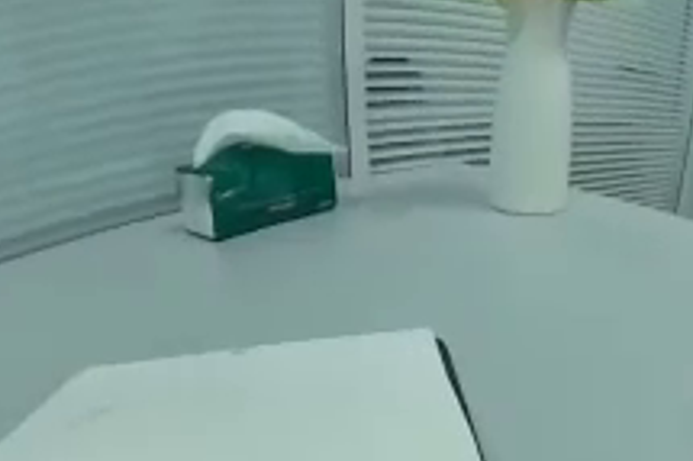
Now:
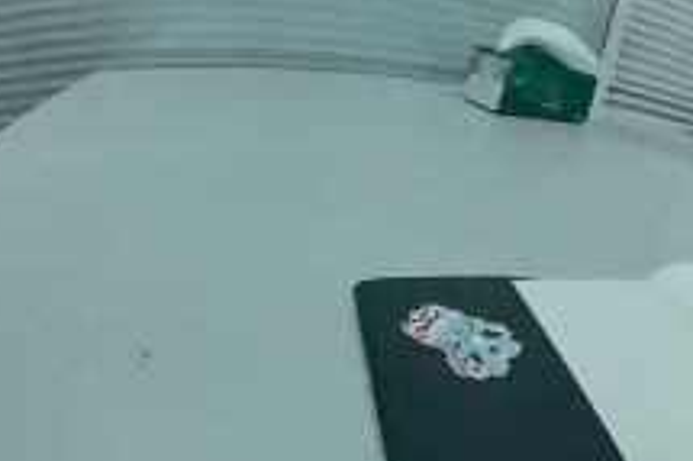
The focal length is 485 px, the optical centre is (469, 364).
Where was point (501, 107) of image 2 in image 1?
[219, 231]
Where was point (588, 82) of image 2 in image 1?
[319, 161]
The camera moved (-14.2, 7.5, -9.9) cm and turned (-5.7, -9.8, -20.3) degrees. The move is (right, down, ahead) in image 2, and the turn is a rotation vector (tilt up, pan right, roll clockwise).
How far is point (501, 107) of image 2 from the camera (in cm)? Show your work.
Match in image 1: (219, 231)
Lens distortion: too large to triangulate
Depth ≈ 56.4 cm
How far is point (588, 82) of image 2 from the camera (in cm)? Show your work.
Match in image 1: (319, 161)
Lens distortion: too large to triangulate
Depth ≈ 59.2 cm
